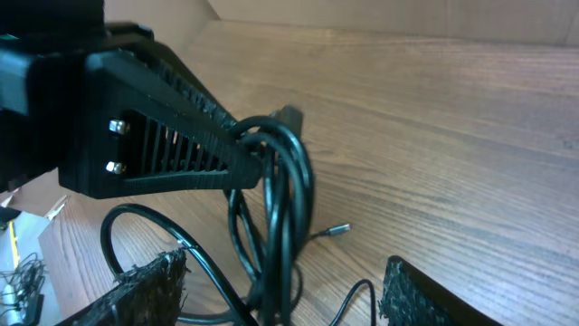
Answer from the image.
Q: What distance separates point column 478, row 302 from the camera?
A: 11.9 inches
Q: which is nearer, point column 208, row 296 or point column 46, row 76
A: point column 46, row 76
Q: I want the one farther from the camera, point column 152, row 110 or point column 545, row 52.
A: point column 545, row 52
